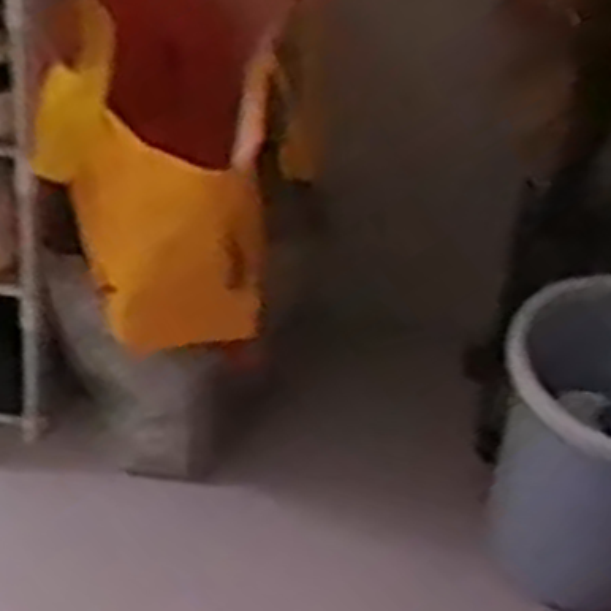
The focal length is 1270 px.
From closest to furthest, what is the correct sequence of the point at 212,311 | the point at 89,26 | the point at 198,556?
the point at 89,26 < the point at 212,311 < the point at 198,556

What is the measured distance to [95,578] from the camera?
4.347ft

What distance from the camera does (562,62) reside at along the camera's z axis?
47.38 inches

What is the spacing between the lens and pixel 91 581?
4.338ft

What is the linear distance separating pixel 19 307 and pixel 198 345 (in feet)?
0.61

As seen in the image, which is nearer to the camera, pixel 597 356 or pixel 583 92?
pixel 583 92

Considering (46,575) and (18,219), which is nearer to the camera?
(18,219)

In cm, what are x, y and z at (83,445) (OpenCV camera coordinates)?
(-24.5, 15.5, 138.8)

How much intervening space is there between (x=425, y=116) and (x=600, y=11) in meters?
0.40

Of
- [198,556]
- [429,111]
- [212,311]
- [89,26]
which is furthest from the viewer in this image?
[429,111]

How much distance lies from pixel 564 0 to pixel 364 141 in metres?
0.48

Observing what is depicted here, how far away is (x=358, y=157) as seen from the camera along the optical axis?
1646mm

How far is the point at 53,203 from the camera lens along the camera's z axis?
115.6cm

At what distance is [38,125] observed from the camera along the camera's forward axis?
1104mm

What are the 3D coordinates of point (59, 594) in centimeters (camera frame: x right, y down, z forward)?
(-26.0, 30.6, 132.1)

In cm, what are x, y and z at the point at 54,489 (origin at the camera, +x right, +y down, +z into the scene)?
(-26.6, 19.6, 133.0)

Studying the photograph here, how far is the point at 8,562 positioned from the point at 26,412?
16.2 centimetres

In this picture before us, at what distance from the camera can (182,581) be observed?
4.416ft

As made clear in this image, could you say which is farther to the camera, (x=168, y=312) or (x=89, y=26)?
(x=168, y=312)

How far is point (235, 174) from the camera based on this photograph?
1110mm

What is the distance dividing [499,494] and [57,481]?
1.531 feet

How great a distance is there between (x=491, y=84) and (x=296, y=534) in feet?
1.71

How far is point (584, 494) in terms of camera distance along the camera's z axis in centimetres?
122.0
